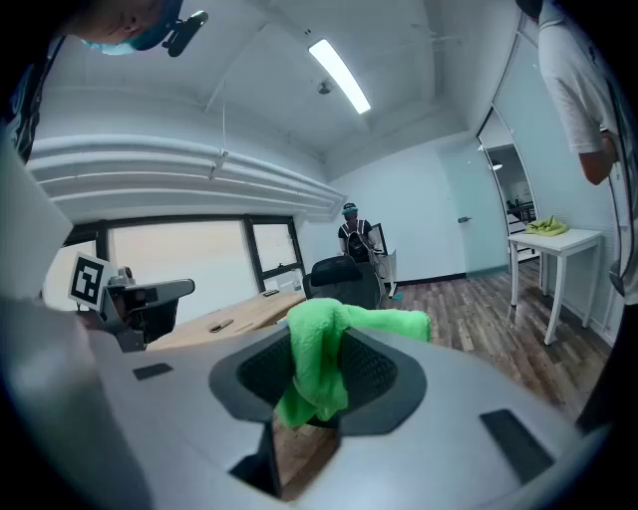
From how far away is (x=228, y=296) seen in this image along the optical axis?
1691 millimetres

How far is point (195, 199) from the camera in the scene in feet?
4.03

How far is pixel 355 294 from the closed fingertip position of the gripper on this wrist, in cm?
92.9

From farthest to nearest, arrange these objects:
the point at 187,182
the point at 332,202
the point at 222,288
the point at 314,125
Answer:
the point at 332,202 > the point at 314,125 > the point at 222,288 > the point at 187,182

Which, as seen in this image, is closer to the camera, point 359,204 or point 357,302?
point 357,302

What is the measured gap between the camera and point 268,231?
2311 mm

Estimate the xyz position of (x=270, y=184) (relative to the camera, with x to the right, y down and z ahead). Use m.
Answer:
(-0.625, -0.852, 1.769)

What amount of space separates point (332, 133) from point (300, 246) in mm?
2411

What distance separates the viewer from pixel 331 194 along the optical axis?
8.963 ft

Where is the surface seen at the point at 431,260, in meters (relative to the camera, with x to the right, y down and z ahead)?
(2.026, 0.158, 2.384)

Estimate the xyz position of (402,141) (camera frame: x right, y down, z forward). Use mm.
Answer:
(1564, -2095, 2280)

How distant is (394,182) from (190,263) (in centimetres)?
339.3

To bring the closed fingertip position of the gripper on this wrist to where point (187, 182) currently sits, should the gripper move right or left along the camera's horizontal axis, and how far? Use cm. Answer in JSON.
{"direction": "left", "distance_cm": 127.8}

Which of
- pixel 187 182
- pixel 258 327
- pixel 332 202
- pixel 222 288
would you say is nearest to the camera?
pixel 258 327

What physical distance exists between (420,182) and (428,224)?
765 millimetres

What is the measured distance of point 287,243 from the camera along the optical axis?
258.6 cm

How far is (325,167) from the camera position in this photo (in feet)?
10.82

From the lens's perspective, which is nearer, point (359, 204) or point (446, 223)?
point (446, 223)

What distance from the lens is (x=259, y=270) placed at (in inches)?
80.41

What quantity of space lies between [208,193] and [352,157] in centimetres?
282.1

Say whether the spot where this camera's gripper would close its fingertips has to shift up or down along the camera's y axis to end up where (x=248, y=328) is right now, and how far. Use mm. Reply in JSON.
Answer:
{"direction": "down", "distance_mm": 387}

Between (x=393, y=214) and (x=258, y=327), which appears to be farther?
(x=393, y=214)

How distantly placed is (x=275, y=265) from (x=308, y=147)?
2.57 m

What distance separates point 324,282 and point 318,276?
6.2 cm

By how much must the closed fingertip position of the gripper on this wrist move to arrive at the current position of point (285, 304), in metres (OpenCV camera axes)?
(-0.258, 0.352, 1.004)

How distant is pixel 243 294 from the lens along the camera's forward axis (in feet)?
6.08

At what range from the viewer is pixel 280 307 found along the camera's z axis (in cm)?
105.4
